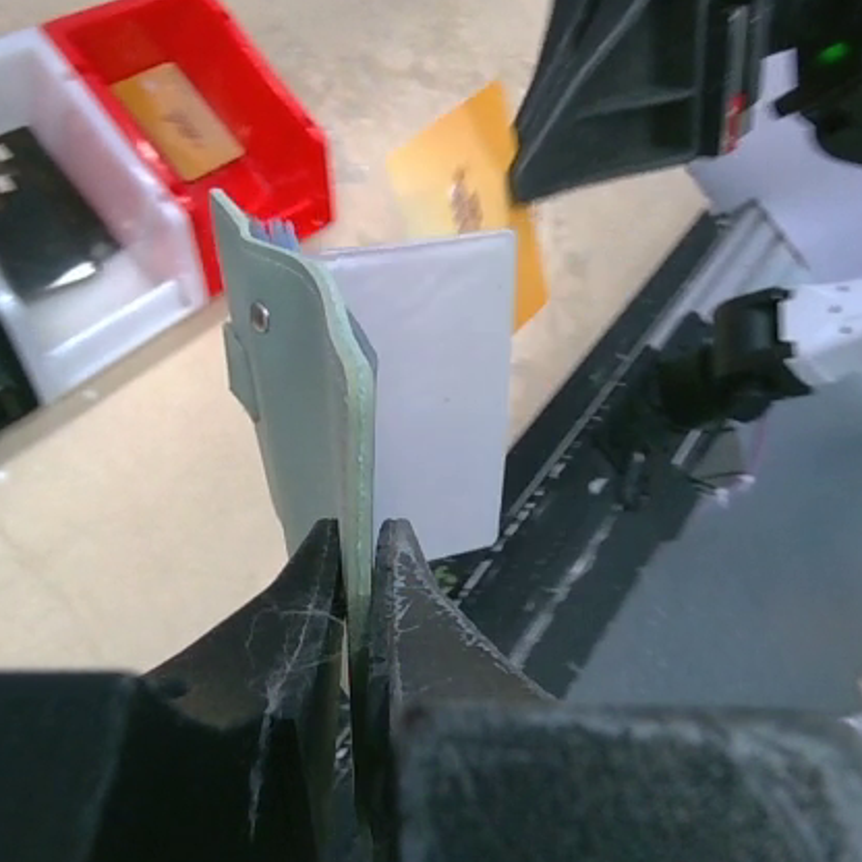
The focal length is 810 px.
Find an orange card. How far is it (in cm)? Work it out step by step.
Position in the image: (179, 117)
Opposite edges: (139, 73), (217, 169)
Span in the image = √((217 - 139)² + (169 - 73)²) = 124 px
True span ≈ 8.8 cm
Distance = focal length · true span / span in the image = 810 · 8.8 / 124 = 57.5 cm
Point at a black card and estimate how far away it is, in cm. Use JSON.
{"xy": [19, 210], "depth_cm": 50.4}
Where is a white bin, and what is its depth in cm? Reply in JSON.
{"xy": [102, 293], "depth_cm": 51.7}
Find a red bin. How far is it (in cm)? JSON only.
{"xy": [282, 106], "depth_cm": 54.9}
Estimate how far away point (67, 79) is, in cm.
46.8
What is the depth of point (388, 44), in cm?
70.1
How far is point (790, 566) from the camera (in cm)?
74.6
